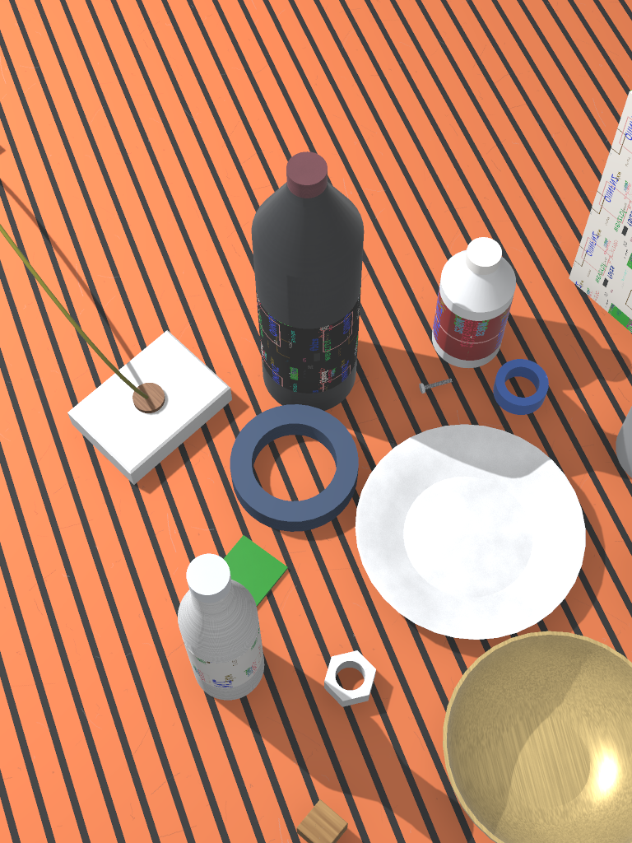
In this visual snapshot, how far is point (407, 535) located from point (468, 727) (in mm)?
180

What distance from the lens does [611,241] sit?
3.823ft

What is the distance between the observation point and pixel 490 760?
41.42 inches

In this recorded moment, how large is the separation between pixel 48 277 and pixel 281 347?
29.3 cm

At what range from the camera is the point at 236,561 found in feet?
3.71

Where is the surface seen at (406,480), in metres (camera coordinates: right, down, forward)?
(0.081, 0.053, 1.156)

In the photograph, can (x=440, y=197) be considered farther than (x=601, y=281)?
Yes

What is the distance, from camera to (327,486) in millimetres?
1139

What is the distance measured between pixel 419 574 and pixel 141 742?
274 millimetres

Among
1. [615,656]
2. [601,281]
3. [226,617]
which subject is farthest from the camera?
[601,281]

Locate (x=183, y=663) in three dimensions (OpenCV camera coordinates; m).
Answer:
(-0.112, 0.205, 1.094)

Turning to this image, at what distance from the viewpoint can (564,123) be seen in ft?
4.42

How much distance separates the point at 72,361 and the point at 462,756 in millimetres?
512

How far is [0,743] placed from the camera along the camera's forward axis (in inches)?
41.92

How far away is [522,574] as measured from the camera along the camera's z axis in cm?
112.4

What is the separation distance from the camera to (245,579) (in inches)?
44.21

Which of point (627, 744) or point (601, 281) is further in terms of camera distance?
point (601, 281)
